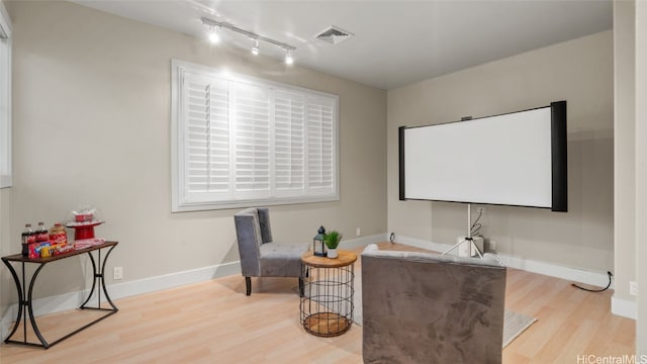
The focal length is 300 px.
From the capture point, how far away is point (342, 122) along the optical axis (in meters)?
4.77

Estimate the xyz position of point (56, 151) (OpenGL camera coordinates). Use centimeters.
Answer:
(-233, 27, -261)

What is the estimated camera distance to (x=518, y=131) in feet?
10.8

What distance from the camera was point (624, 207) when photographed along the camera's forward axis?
2.53 metres

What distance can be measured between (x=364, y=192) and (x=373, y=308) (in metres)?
3.61

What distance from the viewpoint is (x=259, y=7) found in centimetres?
275

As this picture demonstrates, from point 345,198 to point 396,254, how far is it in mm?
3346

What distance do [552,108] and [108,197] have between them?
14.5 feet

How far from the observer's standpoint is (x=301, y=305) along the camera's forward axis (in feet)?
9.03

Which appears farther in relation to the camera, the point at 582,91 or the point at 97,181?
the point at 582,91

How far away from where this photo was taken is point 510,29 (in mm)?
3195

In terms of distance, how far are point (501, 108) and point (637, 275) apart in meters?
3.89

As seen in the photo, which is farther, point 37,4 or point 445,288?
point 37,4

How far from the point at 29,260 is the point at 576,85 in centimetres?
534

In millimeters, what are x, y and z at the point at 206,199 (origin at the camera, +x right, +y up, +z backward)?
(-1320, -200, -3393)

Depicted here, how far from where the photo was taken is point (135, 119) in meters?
2.99

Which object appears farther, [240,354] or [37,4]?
[37,4]

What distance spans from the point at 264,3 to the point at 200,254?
105 inches

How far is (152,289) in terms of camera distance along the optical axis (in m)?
3.06

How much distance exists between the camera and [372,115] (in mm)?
5191

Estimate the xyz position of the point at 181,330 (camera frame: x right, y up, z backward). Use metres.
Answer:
(-1.11, -1.16, -2.35)

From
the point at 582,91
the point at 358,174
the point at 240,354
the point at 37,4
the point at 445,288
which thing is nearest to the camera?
the point at 445,288

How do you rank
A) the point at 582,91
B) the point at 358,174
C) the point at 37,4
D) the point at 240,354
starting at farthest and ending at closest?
the point at 358,174
the point at 582,91
the point at 37,4
the point at 240,354
